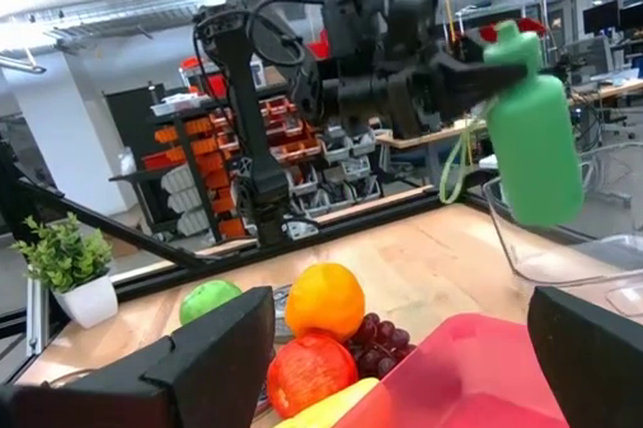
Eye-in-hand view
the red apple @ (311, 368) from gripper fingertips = 21.7 cm
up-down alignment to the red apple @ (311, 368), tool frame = down: 14.6 cm
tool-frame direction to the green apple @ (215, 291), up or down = down
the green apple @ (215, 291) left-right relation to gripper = left
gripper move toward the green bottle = right: 13.7 cm, up: 2.6 cm, forward: 28.1 cm
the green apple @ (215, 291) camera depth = 46.6 cm
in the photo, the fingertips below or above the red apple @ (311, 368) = above
